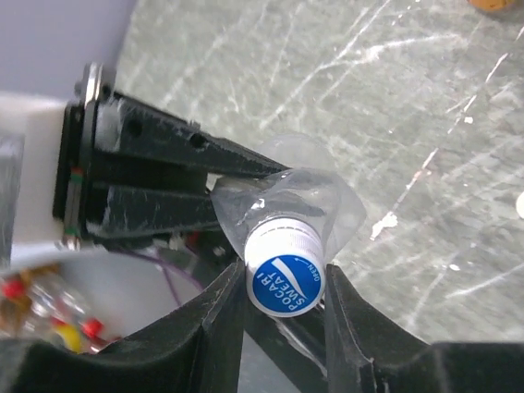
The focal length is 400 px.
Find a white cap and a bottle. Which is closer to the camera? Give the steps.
White cap: at (284, 249), depth ≈ 14.2 cm
Bottle: at (292, 214), depth ≈ 17.1 cm
Depths: 14.2 < 17.1
Closer: white cap
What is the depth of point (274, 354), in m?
0.526
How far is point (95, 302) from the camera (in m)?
0.756
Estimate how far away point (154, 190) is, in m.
0.183
